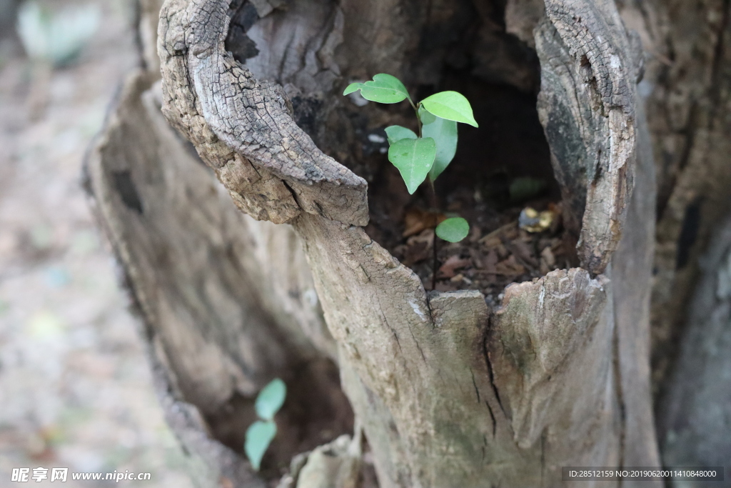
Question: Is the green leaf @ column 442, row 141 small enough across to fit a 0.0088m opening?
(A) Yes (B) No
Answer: (B)

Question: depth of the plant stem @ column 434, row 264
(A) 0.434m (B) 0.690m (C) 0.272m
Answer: (A)

